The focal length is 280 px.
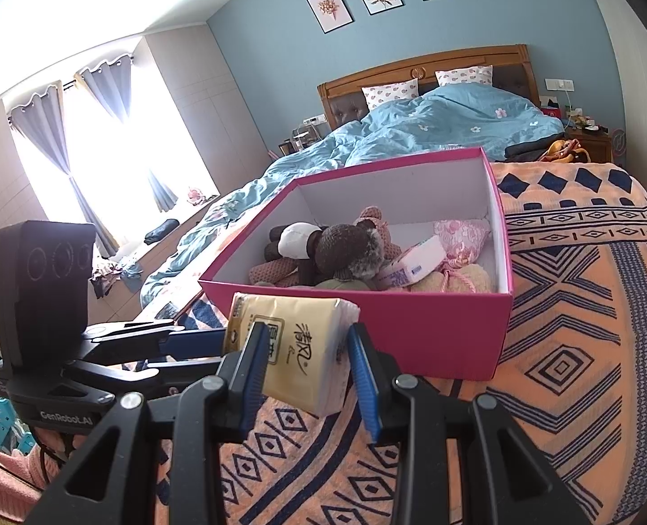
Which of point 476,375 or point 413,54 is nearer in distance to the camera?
point 476,375

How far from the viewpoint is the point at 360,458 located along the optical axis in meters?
0.176

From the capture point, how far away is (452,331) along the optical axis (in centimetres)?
16.2

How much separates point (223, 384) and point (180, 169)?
275.9cm

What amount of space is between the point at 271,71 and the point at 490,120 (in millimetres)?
2072

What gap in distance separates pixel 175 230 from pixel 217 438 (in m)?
2.403

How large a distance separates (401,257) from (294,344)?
158 mm

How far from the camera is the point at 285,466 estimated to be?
187 millimetres

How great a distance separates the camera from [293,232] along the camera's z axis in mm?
299

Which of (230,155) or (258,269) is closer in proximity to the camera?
(258,269)

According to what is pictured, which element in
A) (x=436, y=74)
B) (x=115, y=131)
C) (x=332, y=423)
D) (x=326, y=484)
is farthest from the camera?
(x=115, y=131)

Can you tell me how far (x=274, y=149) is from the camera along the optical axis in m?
2.810

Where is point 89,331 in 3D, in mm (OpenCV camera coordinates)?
(-170, 51, 142)

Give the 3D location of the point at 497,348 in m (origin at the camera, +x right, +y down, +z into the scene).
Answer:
(0.119, 0.058, 0.154)

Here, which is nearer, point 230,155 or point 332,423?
point 332,423

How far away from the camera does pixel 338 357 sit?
4.59 inches

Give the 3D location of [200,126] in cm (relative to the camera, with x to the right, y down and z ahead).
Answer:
(-114.9, -129.9, 219.3)

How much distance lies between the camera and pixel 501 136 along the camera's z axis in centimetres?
93.7

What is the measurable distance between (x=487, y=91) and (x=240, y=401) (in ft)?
6.027

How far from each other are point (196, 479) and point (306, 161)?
1586mm

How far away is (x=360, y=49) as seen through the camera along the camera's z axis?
67.65 inches

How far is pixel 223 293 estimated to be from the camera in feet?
0.861

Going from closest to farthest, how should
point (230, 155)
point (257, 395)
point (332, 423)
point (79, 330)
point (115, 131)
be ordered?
point (257, 395)
point (79, 330)
point (332, 423)
point (115, 131)
point (230, 155)
